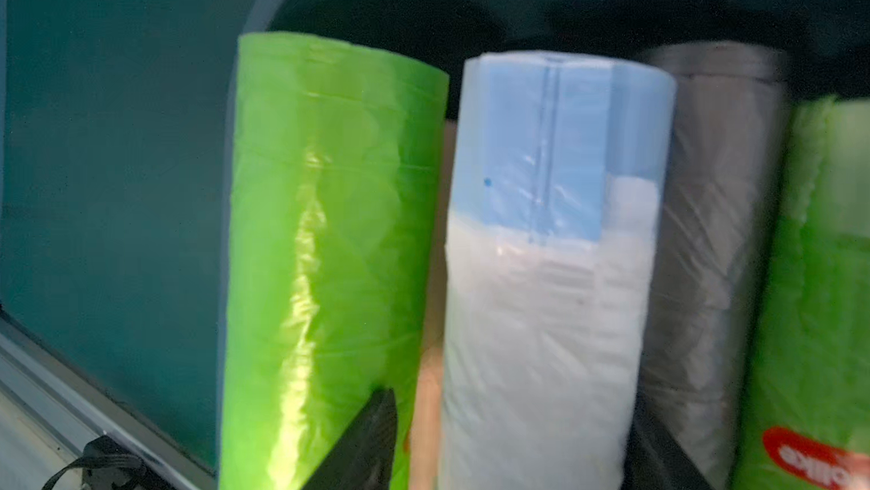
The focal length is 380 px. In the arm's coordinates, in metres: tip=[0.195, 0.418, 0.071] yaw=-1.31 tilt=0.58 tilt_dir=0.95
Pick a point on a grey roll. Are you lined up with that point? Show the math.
Grey roll: at (731, 116)
Spot straight below the gripper: (507, 424)
Error right in the image ≈ 0.047 m
Error up in the image ≈ 0.069 m
Image right, in the arm's axes = (cos(yaw), sin(yaw)) = (cos(-1.31), sin(-1.31)) = (0.258, -0.966)
Image up, in the arm's axes = (-sin(yaw), cos(yaw)) = (0.966, 0.258)
Move = error right * image right + error up * image up = 0.047 * (0.258, -0.966) + 0.069 * (0.966, 0.258) = (0.079, -0.028) m
Goal = tip + move = (0.195, 0.418) + (0.079, -0.028) = (0.274, 0.390) m
Length of the move = sqrt(0.079^2 + (-0.028)^2) = 0.084 m
Lined up (within 0.02 m)? 0.084 >= 0.02, so no
